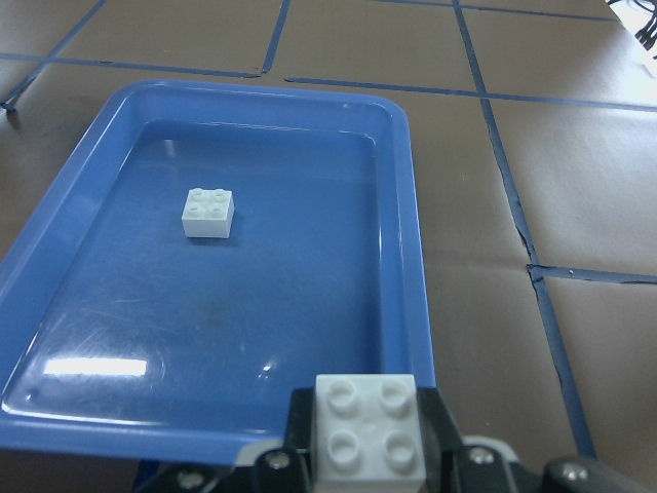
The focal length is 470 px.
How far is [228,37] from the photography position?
1.907 ft

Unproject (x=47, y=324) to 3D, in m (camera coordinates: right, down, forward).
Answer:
(-0.181, 0.051, 0.299)

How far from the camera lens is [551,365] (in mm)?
299

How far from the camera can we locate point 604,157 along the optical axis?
1.486 feet

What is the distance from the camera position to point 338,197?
0.393 metres

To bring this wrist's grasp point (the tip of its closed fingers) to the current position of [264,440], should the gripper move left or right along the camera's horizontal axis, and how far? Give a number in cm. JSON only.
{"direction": "left", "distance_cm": 4.7}

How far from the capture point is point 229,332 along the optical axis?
30.1 centimetres

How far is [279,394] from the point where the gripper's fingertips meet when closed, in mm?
126

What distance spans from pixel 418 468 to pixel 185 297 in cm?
22.6

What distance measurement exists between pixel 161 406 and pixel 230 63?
401mm

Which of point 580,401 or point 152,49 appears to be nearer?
point 580,401

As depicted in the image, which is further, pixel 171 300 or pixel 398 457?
pixel 171 300

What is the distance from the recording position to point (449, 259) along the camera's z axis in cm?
35.5

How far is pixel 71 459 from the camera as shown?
244 mm

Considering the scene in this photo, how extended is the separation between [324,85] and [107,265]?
0.989ft

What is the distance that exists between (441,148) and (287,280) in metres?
0.212

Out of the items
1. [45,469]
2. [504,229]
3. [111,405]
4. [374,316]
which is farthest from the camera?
[504,229]

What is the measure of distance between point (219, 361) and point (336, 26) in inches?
19.29

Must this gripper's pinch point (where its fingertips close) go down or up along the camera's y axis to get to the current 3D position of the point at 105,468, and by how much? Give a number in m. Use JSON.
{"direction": "down", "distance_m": 0.056}

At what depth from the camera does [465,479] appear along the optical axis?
0.105 metres

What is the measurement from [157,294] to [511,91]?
16.96 inches

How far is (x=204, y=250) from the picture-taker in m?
0.347

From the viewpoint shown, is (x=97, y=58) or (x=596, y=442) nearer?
(x=596, y=442)

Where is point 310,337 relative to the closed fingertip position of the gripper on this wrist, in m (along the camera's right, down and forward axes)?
(-0.026, 0.000, 0.142)

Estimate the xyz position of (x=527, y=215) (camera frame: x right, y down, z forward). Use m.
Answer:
(0.159, -0.023, 0.392)

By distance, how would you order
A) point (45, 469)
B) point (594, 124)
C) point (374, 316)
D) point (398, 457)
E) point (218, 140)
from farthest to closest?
point (594, 124)
point (218, 140)
point (374, 316)
point (45, 469)
point (398, 457)

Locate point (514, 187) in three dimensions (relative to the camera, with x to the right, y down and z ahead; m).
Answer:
(0.158, -0.049, 0.415)
